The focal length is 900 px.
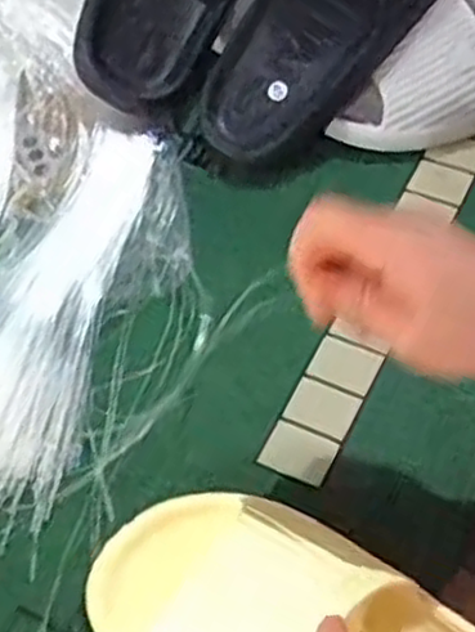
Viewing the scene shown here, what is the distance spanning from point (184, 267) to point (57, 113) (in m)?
0.16

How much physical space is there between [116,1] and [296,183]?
0.17m

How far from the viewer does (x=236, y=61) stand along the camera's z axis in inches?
24.42

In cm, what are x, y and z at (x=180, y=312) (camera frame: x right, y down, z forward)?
(-3.3, -0.3, 55.1)

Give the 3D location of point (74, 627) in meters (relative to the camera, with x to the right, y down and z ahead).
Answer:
(-0.082, 0.159, 0.482)

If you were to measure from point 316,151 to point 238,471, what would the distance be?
241 millimetres

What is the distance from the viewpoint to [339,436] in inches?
20.53

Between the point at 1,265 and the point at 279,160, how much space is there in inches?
7.75

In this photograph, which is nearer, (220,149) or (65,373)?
(65,373)

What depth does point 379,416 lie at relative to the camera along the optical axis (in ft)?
1.72

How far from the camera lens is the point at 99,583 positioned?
47.0 cm

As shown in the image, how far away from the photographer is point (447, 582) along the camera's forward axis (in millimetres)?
471

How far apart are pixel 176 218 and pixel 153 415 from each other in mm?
152

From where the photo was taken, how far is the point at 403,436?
1.697ft

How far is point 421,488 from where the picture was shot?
50.0 cm

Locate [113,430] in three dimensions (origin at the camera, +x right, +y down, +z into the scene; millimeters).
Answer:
(-68, 64, 525)

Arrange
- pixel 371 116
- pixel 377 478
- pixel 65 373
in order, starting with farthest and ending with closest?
pixel 371 116 > pixel 65 373 > pixel 377 478

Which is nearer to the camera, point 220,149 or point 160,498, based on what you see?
point 160,498

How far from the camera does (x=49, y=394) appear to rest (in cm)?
55.0

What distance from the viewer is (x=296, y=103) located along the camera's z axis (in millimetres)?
628

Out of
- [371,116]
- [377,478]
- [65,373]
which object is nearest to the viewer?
[377,478]

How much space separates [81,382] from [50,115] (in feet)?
0.68
